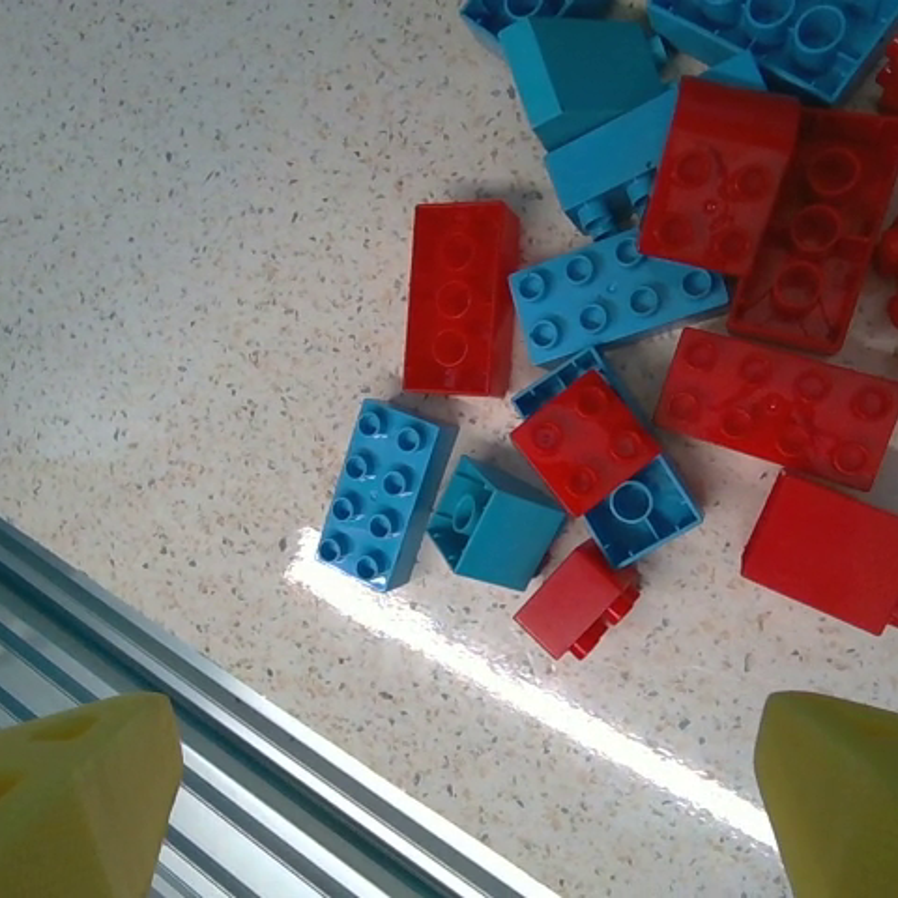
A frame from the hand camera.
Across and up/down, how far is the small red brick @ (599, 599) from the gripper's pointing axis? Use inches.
To center the small red brick @ (599, 599) on the tool axis, the gripper moves 1.6 in to the right and 2.5 in down.
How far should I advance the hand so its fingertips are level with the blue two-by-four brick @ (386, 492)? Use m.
0.154 m.
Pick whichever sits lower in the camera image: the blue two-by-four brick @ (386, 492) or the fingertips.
In the camera image, the fingertips appear lower than the blue two-by-four brick @ (386, 492).
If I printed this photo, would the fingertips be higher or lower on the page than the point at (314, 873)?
The fingertips are higher in the photo.
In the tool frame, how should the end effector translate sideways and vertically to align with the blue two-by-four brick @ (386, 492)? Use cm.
Go 2.6 cm to the left and 5.2 cm down.
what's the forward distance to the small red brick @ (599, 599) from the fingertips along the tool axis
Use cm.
Approximately 11.1 cm.
